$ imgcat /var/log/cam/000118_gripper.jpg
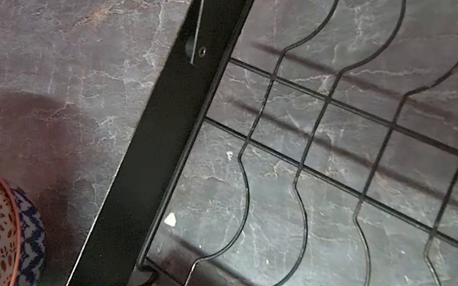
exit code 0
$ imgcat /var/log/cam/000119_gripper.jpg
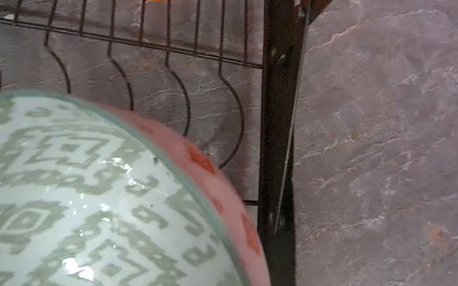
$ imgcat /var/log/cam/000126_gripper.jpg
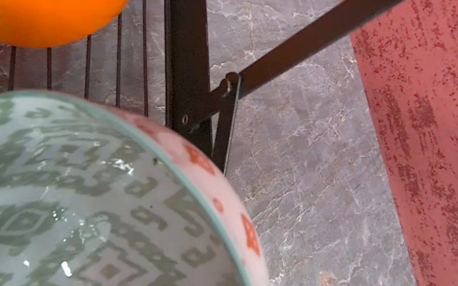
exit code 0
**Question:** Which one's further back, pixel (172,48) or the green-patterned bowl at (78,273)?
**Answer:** Between pixel (172,48) and the green-patterned bowl at (78,273), the object deeper in the scene is pixel (172,48).

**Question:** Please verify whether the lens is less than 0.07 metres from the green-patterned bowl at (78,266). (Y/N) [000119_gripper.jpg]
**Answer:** N

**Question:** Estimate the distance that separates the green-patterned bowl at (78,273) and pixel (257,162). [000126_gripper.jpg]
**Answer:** The segment joining the green-patterned bowl at (78,273) and pixel (257,162) has a length of 0.180 metres.

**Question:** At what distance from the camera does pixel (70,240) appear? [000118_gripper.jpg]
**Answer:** The distance between the lens and pixel (70,240) is 0.299 metres.

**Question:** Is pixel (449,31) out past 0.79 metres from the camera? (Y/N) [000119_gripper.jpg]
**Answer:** N

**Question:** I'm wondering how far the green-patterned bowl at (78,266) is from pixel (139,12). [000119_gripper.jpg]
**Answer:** The straight-line distance between pixel (139,12) and the green-patterned bowl at (78,266) is 0.176 metres.

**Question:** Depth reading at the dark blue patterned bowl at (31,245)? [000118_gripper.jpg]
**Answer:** The dark blue patterned bowl at (31,245) appears at a camera distance of 0.267 metres.

